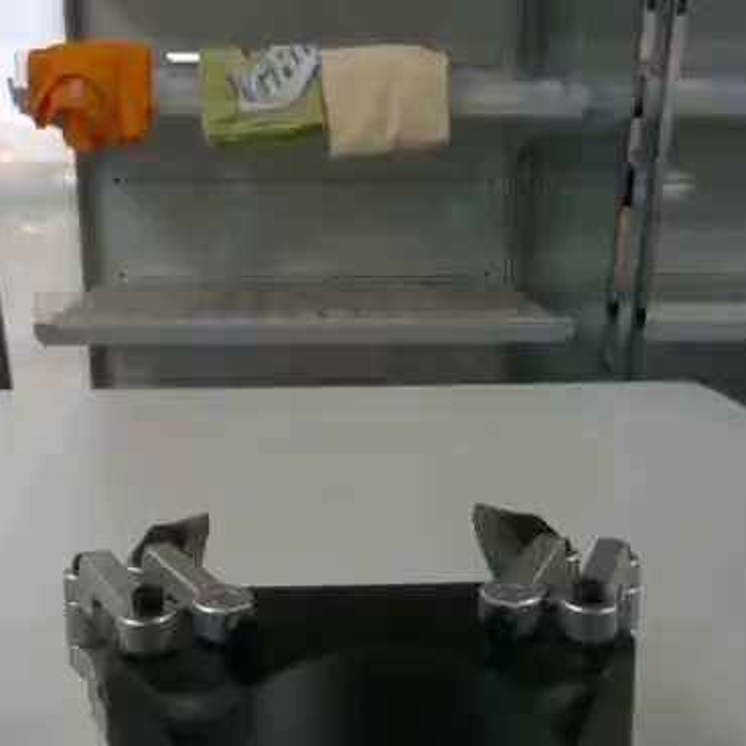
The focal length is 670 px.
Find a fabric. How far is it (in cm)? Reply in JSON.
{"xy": [388, 78], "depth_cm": 101.4}
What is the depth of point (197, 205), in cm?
142.0
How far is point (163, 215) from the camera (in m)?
1.427
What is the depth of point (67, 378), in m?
1.632
